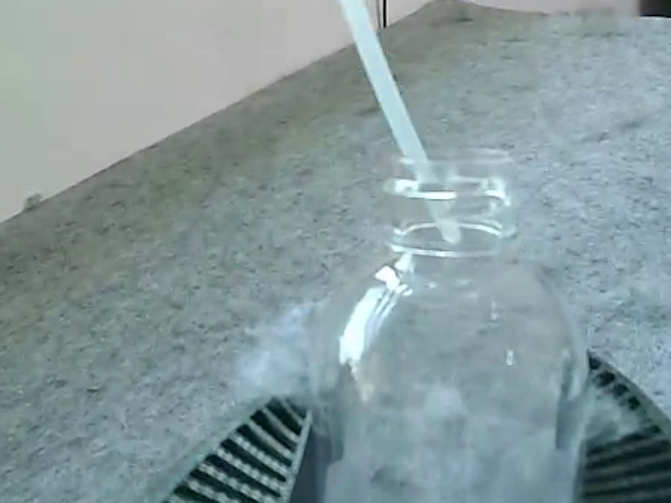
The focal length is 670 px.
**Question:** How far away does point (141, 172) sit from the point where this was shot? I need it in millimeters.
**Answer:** Approximately 503 millimeters

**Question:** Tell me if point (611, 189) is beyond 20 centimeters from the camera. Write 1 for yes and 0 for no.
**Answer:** 1

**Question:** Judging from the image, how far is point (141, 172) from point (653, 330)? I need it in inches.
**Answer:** Approximately 14.4 inches

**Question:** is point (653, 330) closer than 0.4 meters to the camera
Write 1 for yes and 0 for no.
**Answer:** 1

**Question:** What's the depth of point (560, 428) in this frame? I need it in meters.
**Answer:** Approximately 0.100 meters

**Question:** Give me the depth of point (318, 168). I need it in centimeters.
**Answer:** Approximately 46.2 centimeters

